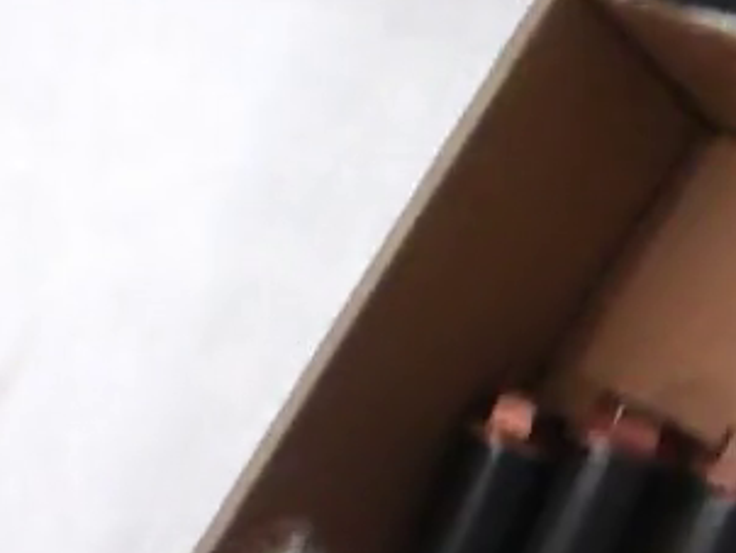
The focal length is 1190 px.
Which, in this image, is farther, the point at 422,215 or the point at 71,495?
the point at 71,495

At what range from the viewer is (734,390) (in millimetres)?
207

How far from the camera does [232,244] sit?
0.993ft

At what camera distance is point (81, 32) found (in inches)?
14.96

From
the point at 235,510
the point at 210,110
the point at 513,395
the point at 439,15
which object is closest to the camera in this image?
the point at 235,510

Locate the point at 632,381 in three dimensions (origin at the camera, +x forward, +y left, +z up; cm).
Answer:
(21.9, -4.9, -2.0)

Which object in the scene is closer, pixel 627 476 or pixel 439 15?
pixel 627 476

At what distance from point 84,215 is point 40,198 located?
2.2 cm

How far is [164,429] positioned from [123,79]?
11.5 centimetres

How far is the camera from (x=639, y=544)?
20.0 cm

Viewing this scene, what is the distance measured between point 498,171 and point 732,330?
0.174 ft

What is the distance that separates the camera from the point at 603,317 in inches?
8.95

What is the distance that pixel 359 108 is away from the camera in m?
0.296

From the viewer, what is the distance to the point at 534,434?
212 mm

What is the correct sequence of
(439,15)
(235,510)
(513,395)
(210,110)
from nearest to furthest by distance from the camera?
(235,510)
(513,395)
(439,15)
(210,110)

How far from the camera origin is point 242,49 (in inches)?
13.06

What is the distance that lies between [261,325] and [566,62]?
0.367 ft

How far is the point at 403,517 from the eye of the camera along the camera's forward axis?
0.711 ft

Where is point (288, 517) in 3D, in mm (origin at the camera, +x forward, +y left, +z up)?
(199, 13, -40)

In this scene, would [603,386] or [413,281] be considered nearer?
[413,281]

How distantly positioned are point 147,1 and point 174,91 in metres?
0.040

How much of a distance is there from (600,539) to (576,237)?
0.180 feet

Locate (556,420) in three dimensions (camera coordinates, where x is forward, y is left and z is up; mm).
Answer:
(220, -35, -27)
